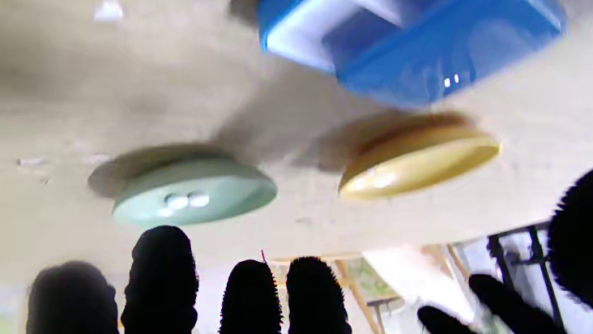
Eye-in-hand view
Depth to the surface at (302, 143), please. (Unit: inches) A rough figure will do. 10 inches.
How far is the surface at (42, 19) from me, looking through this camera in inches? A rough figure will do. 5 inches.
If I'm looking through this camera, how far away is the surface at (117, 15) in inches? A rough figure will do. 5 inches.
Roughly how much farther back than the surface at (44, 62) is the surface at (531, 250) in inches? A rough figure will do. 45 inches.
Using depth, how far is the surface at (44, 62) from the surface at (531, 250) in inches? A rough figure will do. 55 inches.
So how far is the surface at (203, 102) from the surface at (591, 110) in inches? A rough figure will do. 10 inches.
